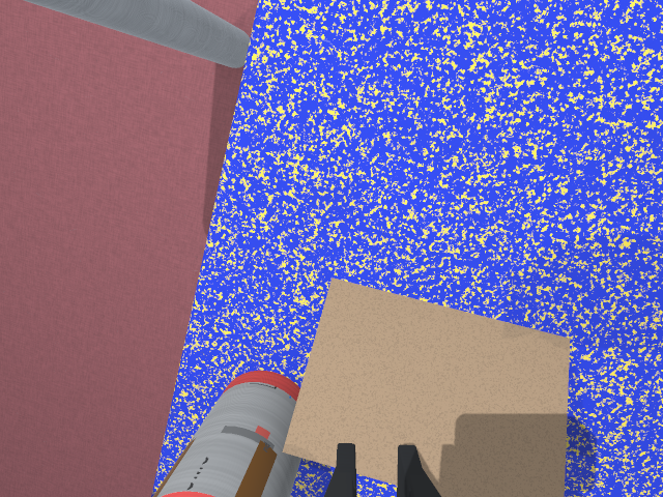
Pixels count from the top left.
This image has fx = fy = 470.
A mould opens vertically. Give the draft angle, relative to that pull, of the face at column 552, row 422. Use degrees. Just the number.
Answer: 48
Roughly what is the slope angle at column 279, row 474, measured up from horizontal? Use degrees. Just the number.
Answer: 90
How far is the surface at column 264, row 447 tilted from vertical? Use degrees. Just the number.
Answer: 0
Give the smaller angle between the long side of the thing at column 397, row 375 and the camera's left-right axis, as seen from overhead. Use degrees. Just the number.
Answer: 12
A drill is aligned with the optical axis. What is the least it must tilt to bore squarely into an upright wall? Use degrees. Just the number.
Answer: 73
